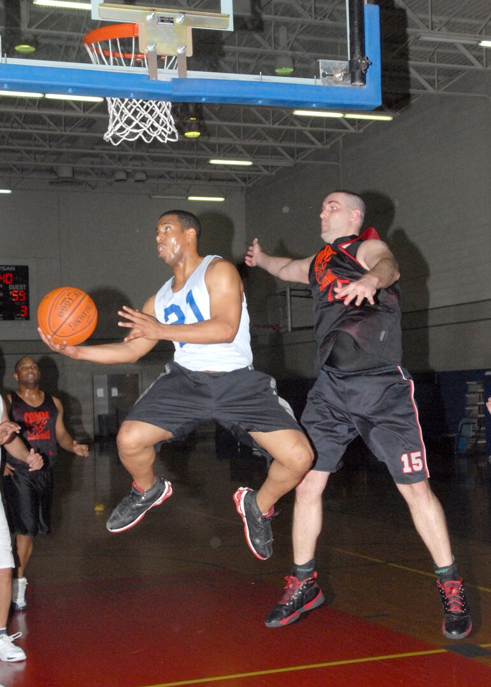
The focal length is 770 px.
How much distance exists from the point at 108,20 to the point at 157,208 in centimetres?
1978

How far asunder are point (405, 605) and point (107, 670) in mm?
2046

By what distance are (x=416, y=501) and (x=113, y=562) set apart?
325 cm

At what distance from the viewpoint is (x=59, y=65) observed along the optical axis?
4613 millimetres

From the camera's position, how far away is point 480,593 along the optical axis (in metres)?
5.21

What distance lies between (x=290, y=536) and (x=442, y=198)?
11.4 metres

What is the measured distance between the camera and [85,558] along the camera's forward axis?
680 centimetres

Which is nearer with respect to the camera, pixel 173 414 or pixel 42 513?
pixel 173 414

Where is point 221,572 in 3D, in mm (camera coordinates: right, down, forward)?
(-190, 1800, 6031)

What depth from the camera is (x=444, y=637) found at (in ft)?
14.2

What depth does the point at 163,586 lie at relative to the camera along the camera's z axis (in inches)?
223

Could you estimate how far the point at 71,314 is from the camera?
14.7 feet

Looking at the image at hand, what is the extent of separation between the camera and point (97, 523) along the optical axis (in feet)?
28.7

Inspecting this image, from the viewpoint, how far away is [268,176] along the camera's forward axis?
23.9m

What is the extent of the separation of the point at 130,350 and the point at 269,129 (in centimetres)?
1706

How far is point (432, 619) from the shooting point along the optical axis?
4.67 metres

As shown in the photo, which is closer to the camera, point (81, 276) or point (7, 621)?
point (7, 621)

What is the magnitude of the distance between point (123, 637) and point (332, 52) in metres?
4.10

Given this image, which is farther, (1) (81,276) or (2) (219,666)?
(1) (81,276)

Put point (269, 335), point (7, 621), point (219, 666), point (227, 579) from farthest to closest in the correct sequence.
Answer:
point (269, 335) > point (227, 579) > point (7, 621) > point (219, 666)

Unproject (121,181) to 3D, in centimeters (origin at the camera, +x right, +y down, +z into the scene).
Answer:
(-373, -486, 2308)

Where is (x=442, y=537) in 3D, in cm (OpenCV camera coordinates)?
(108, 107, 421)

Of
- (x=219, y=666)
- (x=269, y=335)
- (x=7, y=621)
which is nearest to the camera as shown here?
(x=219, y=666)
